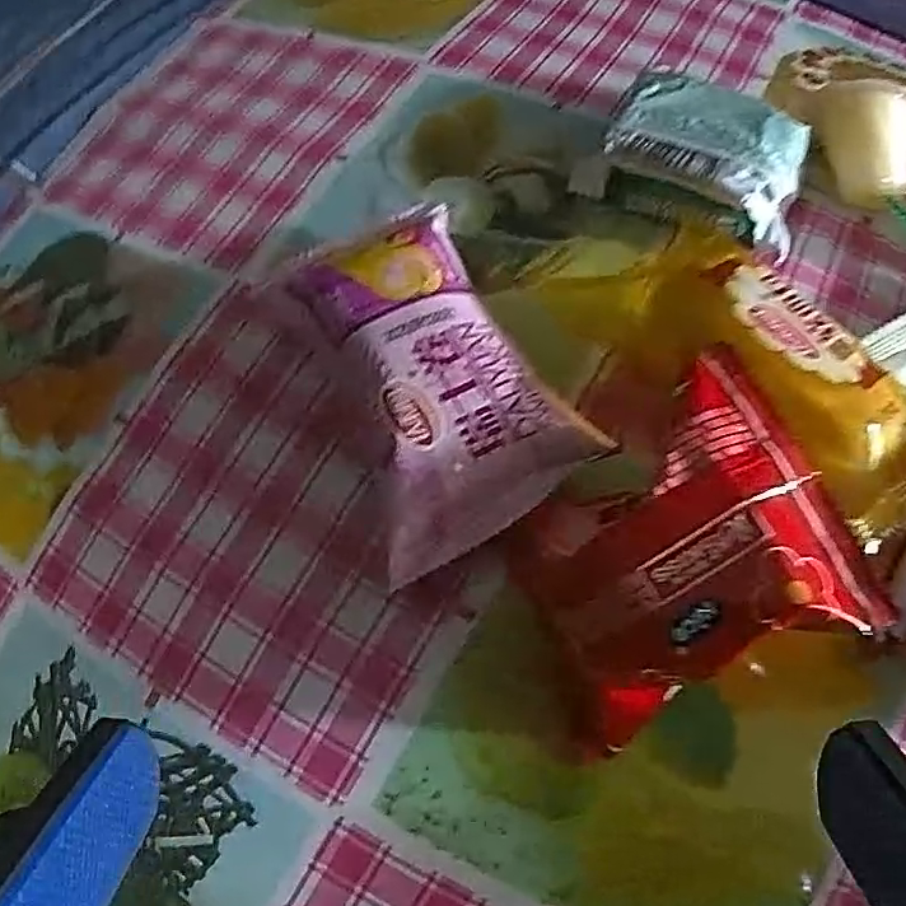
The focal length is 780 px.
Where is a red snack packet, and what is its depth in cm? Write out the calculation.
Location: (652, 591)
Edge pixels: (555, 629), (813, 480)
Size in the image = √((813 - 555)² + (629 - 480)²) = 298 px
True size ≈ 6.6 cm
Depth = focal length × true size / size in the image = 780 × 6.6 / 298 = 17.3 cm
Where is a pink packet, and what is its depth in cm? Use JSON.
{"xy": [482, 440], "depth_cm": 18.5}
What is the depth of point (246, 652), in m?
0.201
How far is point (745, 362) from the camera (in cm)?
17.5
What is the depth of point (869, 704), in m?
0.185
